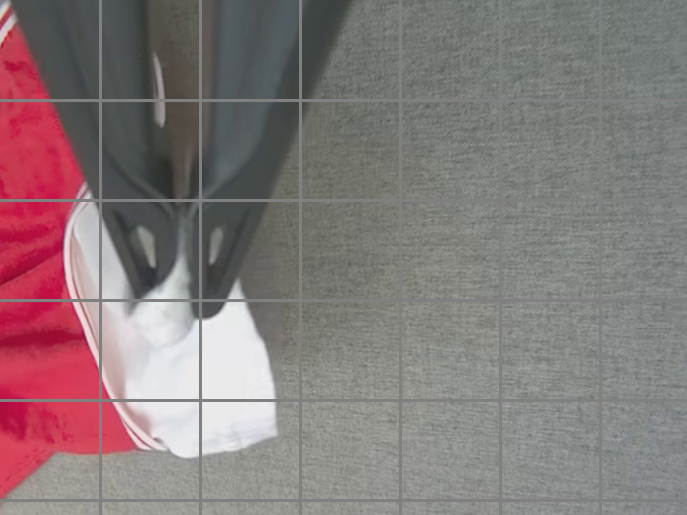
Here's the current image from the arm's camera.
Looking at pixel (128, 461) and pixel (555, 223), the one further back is pixel (128, 461).
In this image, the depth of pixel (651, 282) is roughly 21 cm.
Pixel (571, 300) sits 22 cm from the camera.
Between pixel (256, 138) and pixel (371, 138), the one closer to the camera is pixel (256, 138).
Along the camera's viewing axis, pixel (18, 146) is 24 cm out.
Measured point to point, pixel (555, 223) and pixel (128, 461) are 23 cm apart.
